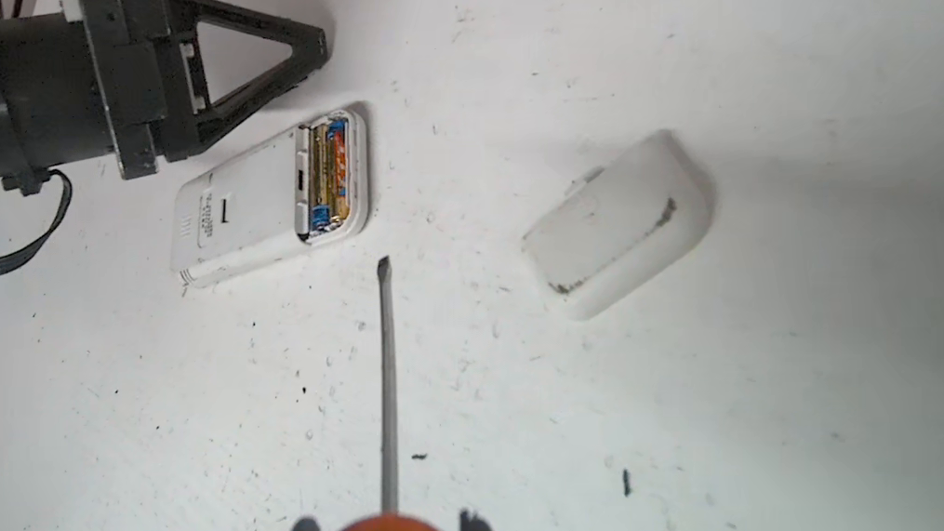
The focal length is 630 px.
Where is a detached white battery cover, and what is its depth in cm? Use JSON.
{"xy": [633, 218], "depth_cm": 17.8}
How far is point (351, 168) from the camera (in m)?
0.263
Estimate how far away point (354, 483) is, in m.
0.236
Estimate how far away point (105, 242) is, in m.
0.423
